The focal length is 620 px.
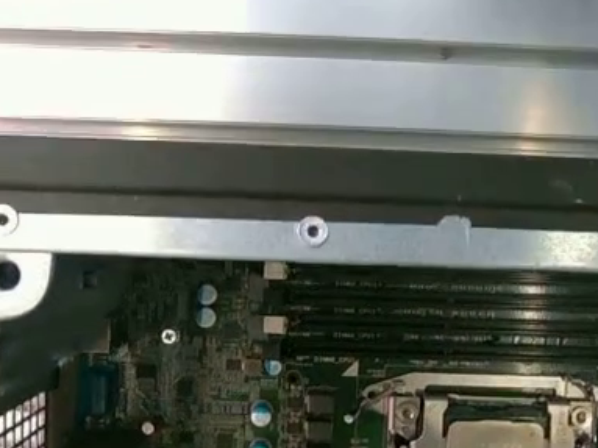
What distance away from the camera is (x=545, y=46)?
28.3cm

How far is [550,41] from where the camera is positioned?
0.283 metres

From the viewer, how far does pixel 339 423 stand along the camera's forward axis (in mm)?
245

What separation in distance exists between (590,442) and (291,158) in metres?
0.209

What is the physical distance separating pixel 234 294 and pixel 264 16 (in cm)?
12.5

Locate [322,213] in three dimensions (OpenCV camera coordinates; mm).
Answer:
(4, -2, 100)

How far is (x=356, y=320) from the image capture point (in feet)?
0.805

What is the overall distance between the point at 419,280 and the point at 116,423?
0.133 m

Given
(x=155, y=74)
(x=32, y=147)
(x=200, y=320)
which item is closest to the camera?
(x=32, y=147)

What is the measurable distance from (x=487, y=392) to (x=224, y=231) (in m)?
0.182

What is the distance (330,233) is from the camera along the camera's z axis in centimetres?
10.0

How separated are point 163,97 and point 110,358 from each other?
0.380 feet

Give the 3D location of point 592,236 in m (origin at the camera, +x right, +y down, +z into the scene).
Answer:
(0.048, 0.002, 0.101)

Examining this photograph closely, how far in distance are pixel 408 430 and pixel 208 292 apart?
0.315 feet

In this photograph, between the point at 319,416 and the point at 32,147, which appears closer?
the point at 32,147

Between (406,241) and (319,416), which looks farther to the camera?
(319,416)

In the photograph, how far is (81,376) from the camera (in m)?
0.233

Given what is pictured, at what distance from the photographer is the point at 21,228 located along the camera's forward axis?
0.325 feet

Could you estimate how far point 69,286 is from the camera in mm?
147

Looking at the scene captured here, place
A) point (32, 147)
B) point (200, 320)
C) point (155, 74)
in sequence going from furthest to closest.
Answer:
point (155, 74) → point (200, 320) → point (32, 147)

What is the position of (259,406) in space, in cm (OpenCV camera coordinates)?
(-1.5, 7.1, 23.9)

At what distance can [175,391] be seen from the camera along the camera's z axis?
0.802 ft

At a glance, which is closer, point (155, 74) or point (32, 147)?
point (32, 147)
